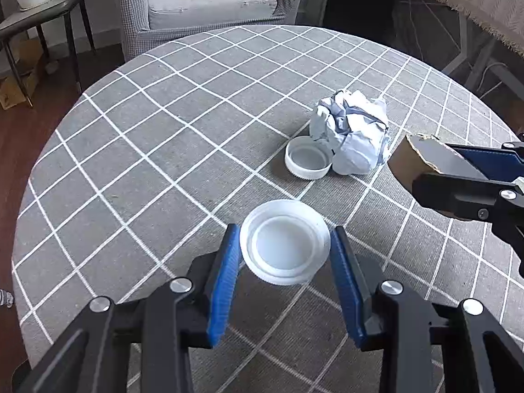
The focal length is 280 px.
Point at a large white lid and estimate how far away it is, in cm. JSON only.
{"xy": [284, 247], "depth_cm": 11.8}
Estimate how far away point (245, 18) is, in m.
0.927
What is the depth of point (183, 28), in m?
0.842
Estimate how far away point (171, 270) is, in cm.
12.8
